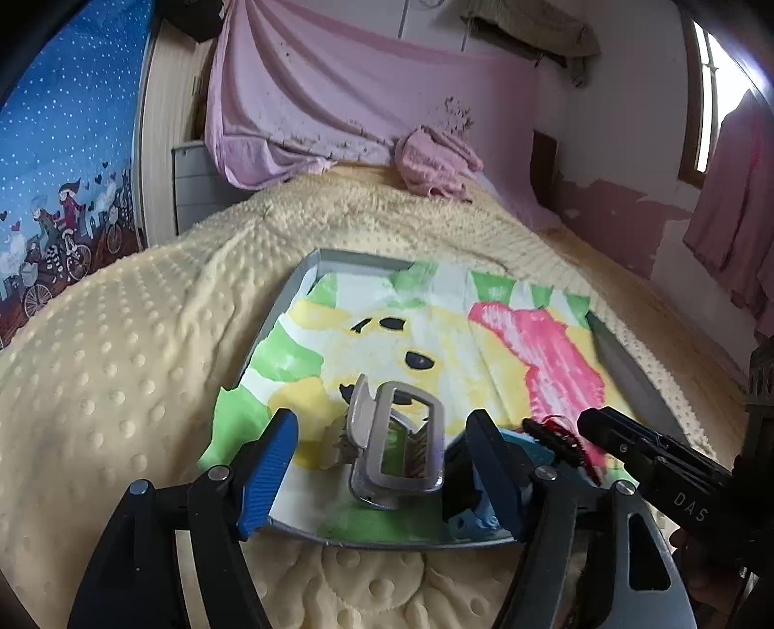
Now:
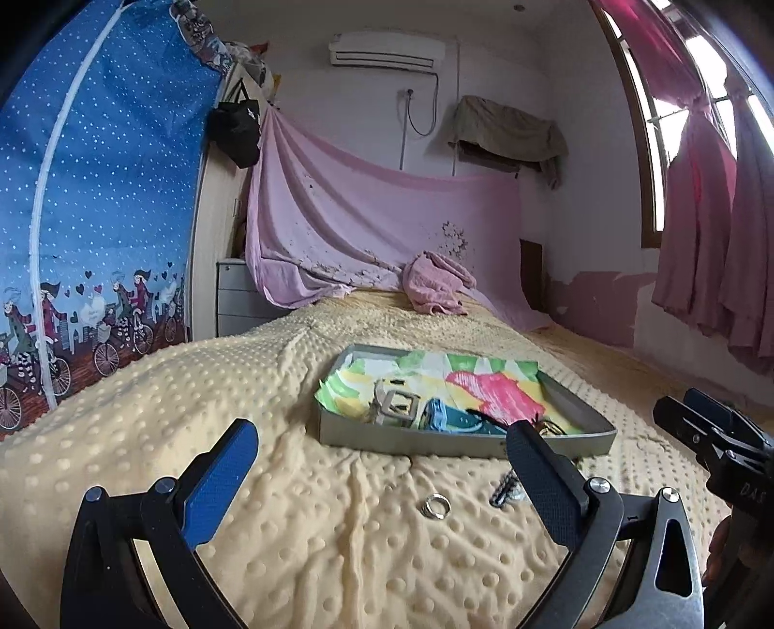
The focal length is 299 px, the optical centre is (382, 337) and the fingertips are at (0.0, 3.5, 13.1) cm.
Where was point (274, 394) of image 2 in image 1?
[157, 395]
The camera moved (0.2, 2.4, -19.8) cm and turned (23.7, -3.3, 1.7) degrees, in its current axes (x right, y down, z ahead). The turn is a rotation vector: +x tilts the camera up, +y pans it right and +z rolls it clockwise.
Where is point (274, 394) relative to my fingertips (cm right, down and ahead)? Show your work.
Match in image 1: (157, 395)
Lens distortion: large, but it has little effect on this depth
Corrected for the turn = (157, 395) rotated by (-23.7, 3.3, -1.7) degrees = (147, 545)
Parallax in y = 545 - 394 = 151 px
Pixels from centre = 545 - 337 = 208 px
Depth = (focal length × move down - pixels from centre × move ahead) / parallax = (299 × 2.4 - 208 × (-19.8)) / 151 = (717.6 - (-4118.4)) / 151 = 4836 / 151 = 32.0 cm
Right of the camera ≈ -12.4 cm
Down from the camera ≈ 6.5 cm
Offset = (right, down, depth) - fingertips = (-12.4, 6.5, 32.0) - (0.0, 3.5, 13.1) = (-12.4, 3.0, 18.9) cm
Between the fingers? no
